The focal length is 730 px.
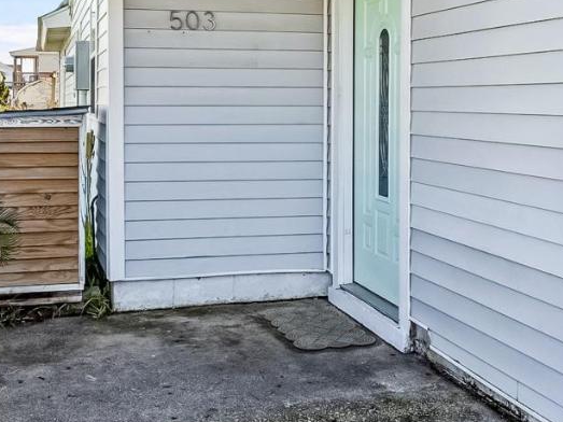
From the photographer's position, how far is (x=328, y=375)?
4.00m

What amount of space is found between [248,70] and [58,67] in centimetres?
1079

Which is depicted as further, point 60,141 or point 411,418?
point 60,141

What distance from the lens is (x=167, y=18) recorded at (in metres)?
4.86

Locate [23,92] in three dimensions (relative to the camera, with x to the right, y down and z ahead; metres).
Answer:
(-6.09, -2.79, 16.54)

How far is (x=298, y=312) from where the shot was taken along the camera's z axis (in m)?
5.10

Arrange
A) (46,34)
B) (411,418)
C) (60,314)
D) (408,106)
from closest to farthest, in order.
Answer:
(411,418) → (408,106) → (60,314) → (46,34)

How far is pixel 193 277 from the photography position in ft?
17.0

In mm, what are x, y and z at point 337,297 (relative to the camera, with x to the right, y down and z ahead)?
(375, 584, 5223)

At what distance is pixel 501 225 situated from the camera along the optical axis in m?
3.48

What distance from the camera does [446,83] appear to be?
383 centimetres

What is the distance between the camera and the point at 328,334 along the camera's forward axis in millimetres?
4665

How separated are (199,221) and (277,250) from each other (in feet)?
2.00

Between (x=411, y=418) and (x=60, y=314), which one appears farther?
(x=60, y=314)

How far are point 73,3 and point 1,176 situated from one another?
5505 millimetres

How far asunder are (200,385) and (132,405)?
386mm

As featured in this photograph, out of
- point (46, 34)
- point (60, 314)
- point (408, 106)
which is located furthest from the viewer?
point (46, 34)

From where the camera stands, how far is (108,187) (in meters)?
4.95

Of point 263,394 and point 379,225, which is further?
point 379,225

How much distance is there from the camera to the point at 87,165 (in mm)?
5535

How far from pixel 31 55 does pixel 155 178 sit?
17.3 m

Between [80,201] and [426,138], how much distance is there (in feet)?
7.72

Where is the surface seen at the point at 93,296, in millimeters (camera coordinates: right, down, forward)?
(-1311, 579, 5066)
